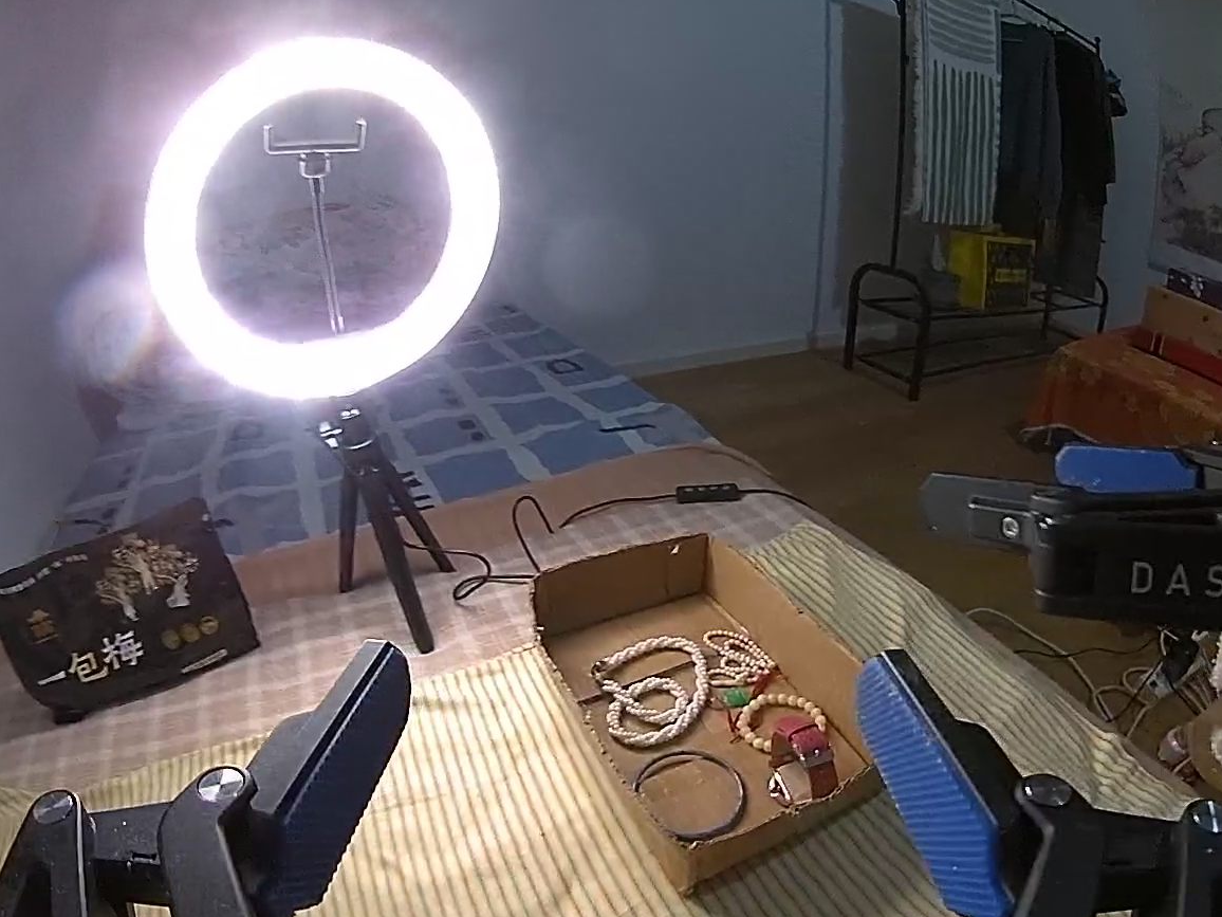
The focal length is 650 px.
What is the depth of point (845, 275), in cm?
226.0
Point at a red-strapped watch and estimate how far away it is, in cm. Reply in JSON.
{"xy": [810, 753], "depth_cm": 34.1}
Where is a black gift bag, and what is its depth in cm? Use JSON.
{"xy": [123, 615], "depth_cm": 41.6}
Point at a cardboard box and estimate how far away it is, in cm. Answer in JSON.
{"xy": [686, 586], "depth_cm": 55.8}
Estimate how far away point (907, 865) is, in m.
0.320
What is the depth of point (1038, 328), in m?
2.711
